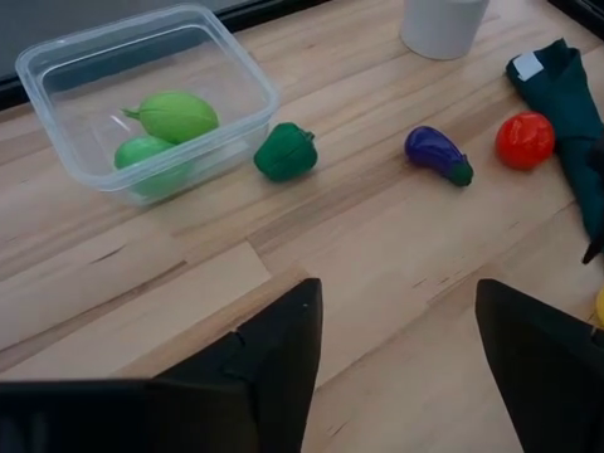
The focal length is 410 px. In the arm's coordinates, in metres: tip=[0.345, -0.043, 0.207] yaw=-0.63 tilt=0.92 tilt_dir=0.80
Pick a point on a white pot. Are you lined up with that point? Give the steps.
White pot: pixel (441, 20)
Spot straight below the gripper: (324, 414)
Gap right in the image ≈ 0.102 m
Gap up in the image ≈ 0.398 m
Image right, in the arm's axes = (cos(yaw), sin(yaw)) = (cos(-0.63), sin(-0.63)) = (0.808, -0.589)
Image up, in the arm's axes = (-sin(yaw), cos(yaw)) = (0.589, 0.808)
Move = gap right * image right + gap up * image up = 0.102 * (0.808, -0.589) + 0.398 * (0.589, 0.808) = (0.317, 0.262) m
Goal = tip + move = (0.345, -0.043) + (0.317, 0.262) = (0.662, 0.219) m
Length of the move = sqrt(0.317^2 + 0.262^2) = 0.411 m
Lined up (within 0.02 m)? 0.411 >= 0.02, so no
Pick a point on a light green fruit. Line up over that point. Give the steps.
Light green fruit: pixel (175, 115)
Spot straight below the gripper: (324, 414)
Gap right in the image ≈ -0.147 m
Gap up in the image ≈ 0.228 m
Image right, in the arm's axes = (cos(yaw), sin(yaw)) = (cos(-0.63), sin(-0.63)) = (0.808, -0.589)
Image up, in the arm's axes = (-sin(yaw), cos(yaw)) = (0.589, 0.808)
Move = gap right * image right + gap up * image up = -0.147 * (0.808, -0.589) + 0.228 * (0.589, 0.808) = (0.016, 0.271) m
Goal = tip + move = (0.345, -0.043) + (0.016, 0.271) = (0.361, 0.228) m
Length of the move = sqrt(0.016^2 + 0.271^2) = 0.271 m
Lined up to begin with (within 0.02 m)? 0.271 >= 0.02, so no
